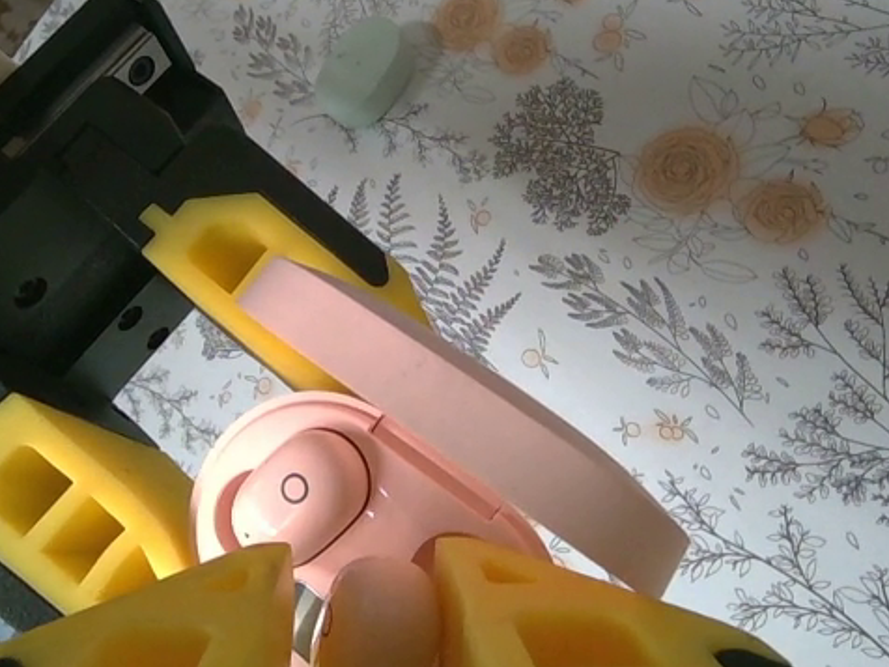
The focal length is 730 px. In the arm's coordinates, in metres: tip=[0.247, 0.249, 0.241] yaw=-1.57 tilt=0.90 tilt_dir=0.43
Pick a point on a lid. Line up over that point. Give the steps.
Lid: at (482, 419)
Where the gripper would land: (365, 574)
Offset right in the picture ≈ 0.020 m
Offset up in the picture ≈ 0.016 m
Picture right, in the arm's axes = (cos(yaw), sin(yaw)) = (cos(-1.57), sin(-1.57)) = (0.001, -1.000)
Picture up, in the arm's axes = (-sin(yaw), cos(yaw)) = (1.000, 0.001)
Move = offset right · picture right + offset up · picture up = 0.020 · (0.001, -1.000) + 0.016 · (1.000, 0.001) = (0.016, -0.020) m
Goal = tip + move = (0.247, 0.249) + (0.016, -0.020) = (0.263, 0.229) m
Distance to move = √(0.016² + (-0.020)²) = 0.026 m
Lined up before the move (within 0.02 m)? 0.026 ≥ 0.02, so no
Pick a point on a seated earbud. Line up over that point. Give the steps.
Seated earbud: at (290, 494)
Where the gripper would land: (365, 574)
Offset right in the picture ≈ -0.011 m
Offset up in the picture ≈ 0.010 m
Picture right, in the arm's axes = (cos(yaw), sin(yaw)) = (cos(-1.57), sin(-1.57)) = (0.001, -1.000)
Picture up, in the arm's axes = (-sin(yaw), cos(yaw)) = (1.000, 0.001)
Move = offset right · picture right + offset up · picture up = -0.011 · (0.001, -1.000) + 0.010 · (1.000, 0.001) = (0.010, 0.011) m
Goal = tip + move = (0.247, 0.249) + (0.010, 0.011) = (0.257, 0.260) m
Distance to move = √(0.010² + 0.011²) = 0.015 m
Lined up before the move (within 0.02 m)? 0.015 < 0.02, so yes
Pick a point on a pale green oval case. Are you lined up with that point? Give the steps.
Pale green oval case: at (365, 70)
Where the gripper would land: (365, 574)
Offset right in the picture ≈ -0.098 m
Offset up in the picture ≈ 0.246 m
Picture right, in the arm's axes = (cos(yaw), sin(yaw)) = (cos(-1.57), sin(-1.57)) = (0.001, -1.000)
Picture up, in the arm's axes = (-sin(yaw), cos(yaw)) = (1.000, 0.001)
Move = offset right · picture right + offset up · picture up = -0.098 · (0.001, -1.000) + 0.246 · (1.000, 0.001) = (0.246, 0.098) m
Goal = tip + move = (0.247, 0.249) + (0.246, 0.098) = (0.493, 0.347) m
Distance to move = √(0.246² + 0.098²) = 0.265 m
Lined up (within 0.02 m)? 0.265 ≥ 0.02, so no
